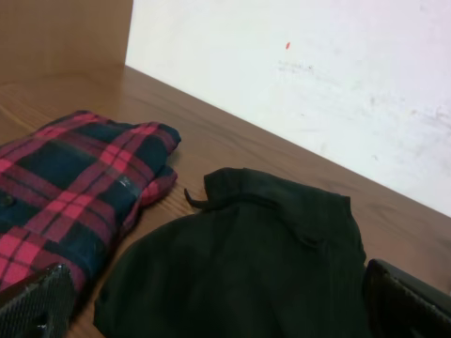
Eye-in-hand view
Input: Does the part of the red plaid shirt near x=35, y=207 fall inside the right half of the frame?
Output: no
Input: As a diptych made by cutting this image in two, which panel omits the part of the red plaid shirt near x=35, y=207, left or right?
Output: right
